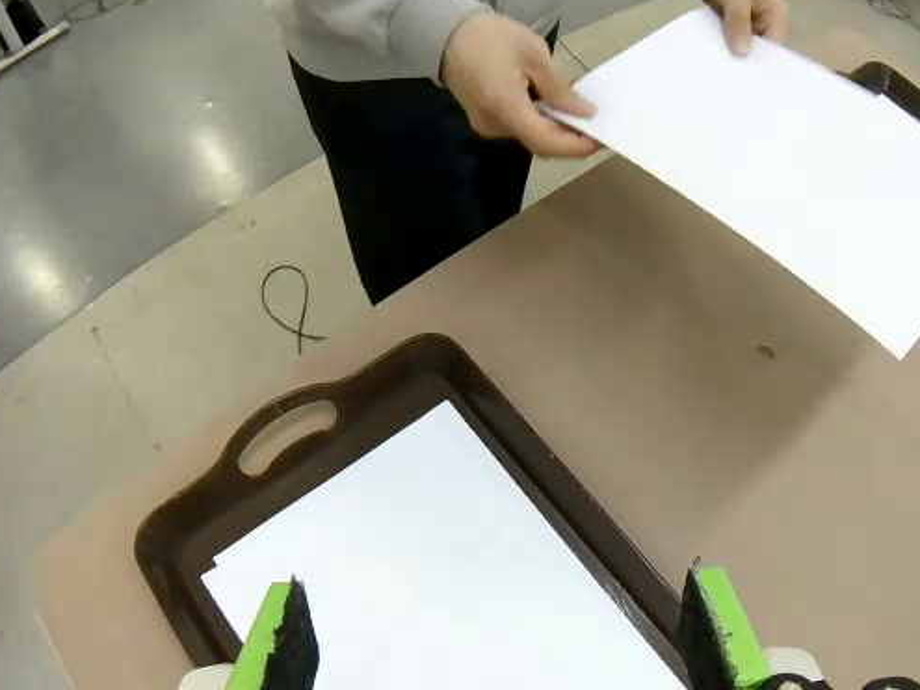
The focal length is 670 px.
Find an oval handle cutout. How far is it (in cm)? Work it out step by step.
Location: (307, 419)
Edge pixels: (240, 466), (333, 404)
Size in the image = √((333 - 240)² + (466 - 404)²) = 112 px
True size ≈ 8.6 cm
Distance = focal length × true size / size in the image = 670 × 8.6 / 112 = 51.4 cm
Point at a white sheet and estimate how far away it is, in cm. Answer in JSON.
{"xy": [486, 685], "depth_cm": 41.9}
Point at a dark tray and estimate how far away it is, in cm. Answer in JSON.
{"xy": [428, 372], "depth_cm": 51.5}
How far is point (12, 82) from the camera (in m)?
2.158
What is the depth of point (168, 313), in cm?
161.4
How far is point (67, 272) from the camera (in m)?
1.695
